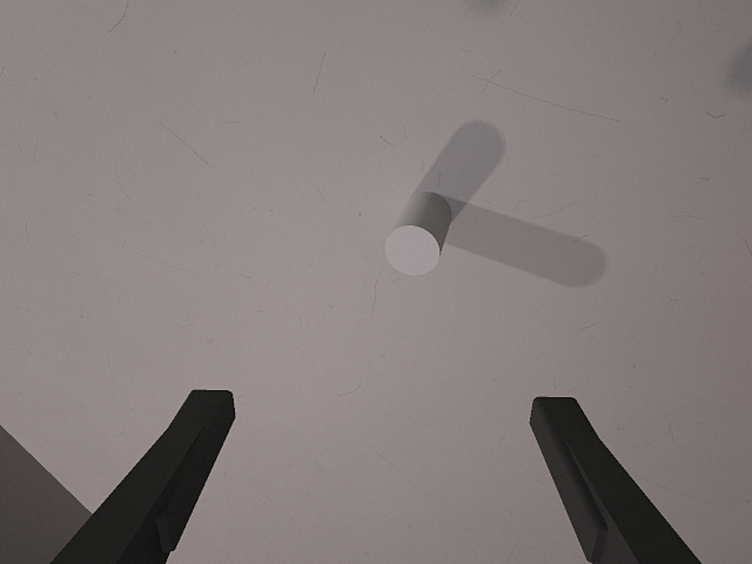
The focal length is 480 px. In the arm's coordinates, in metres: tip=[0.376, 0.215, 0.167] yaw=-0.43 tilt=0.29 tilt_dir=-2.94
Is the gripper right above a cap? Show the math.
Cap: at (418, 234)
Going straight down, the gripper lands at: (436, 249)
Offset right in the picture ≈ -0.002 m
Offset up in the picture ≈ 0.020 m
Picture right, in the arm's axes = (cos(yaw), sin(yaw)) = (cos(-0.43), sin(-0.43)) = (0.909, -0.417)
Picture up, in the arm's axes = (-sin(yaw), cos(yaw)) = (0.417, 0.909)
Move = offset right × picture right + offset up × picture up = -0.002 × (0.909, -0.417) + 0.020 × (0.417, 0.909) = (0.007, 0.019) m
Target = tip + move = (0.376, 0.215) + (0.007, 0.019) = (0.383, 0.234) m
Length of the move = √(0.007² + 0.019²) = 0.02025 m
Lined up (within 0.02 m)? 0.02025 ≥ 0.02, so no
